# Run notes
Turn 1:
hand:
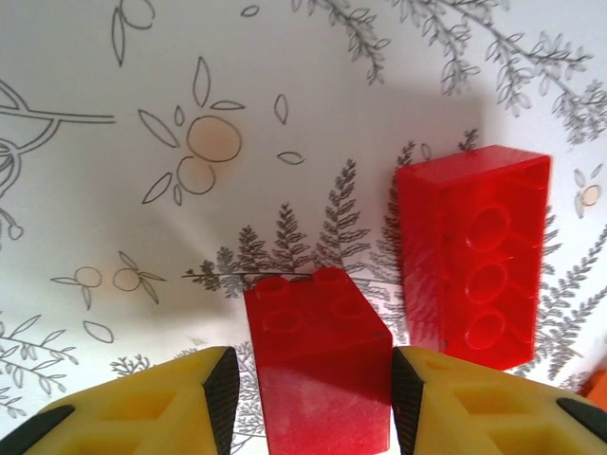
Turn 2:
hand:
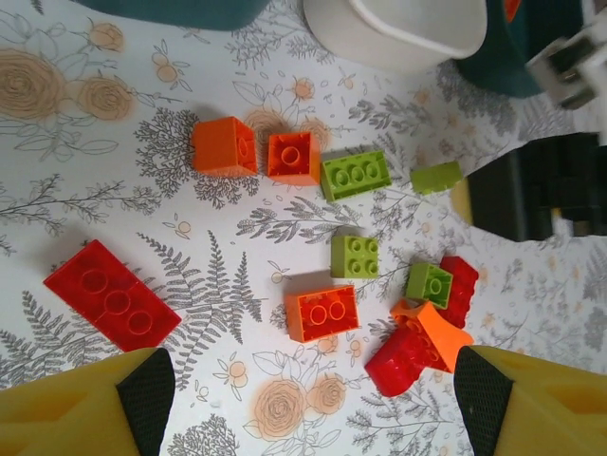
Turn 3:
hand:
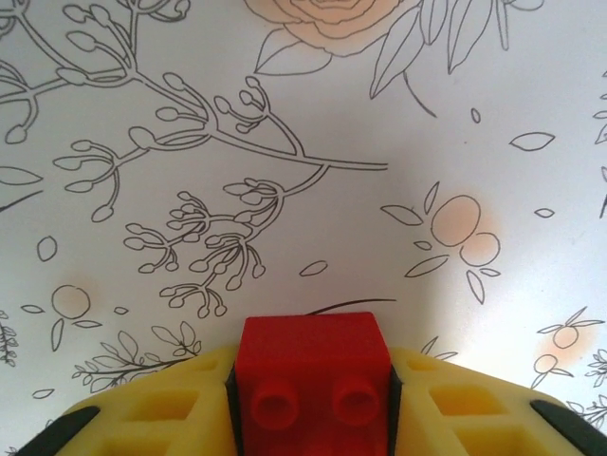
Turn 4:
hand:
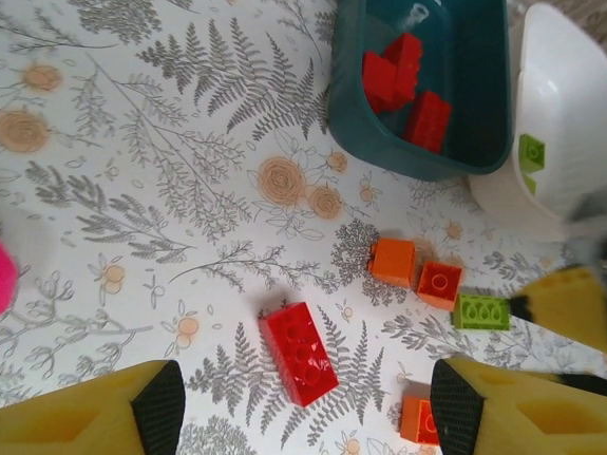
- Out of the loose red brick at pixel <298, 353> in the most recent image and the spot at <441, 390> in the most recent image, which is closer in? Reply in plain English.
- It's the spot at <441, 390> in the most recent image.
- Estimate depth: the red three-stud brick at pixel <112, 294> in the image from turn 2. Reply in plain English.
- 19.3 cm, roughly.
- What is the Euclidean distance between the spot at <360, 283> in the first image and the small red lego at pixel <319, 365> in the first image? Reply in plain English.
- Roughly 3.8 cm.
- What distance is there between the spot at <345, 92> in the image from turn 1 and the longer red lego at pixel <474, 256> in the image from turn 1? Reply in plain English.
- Somewhere around 5.3 cm.
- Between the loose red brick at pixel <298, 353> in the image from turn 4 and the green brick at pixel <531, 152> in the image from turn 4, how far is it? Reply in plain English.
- I'd say 33.9 cm.
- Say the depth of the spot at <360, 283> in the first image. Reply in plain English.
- Somewhere near 11.5 cm.
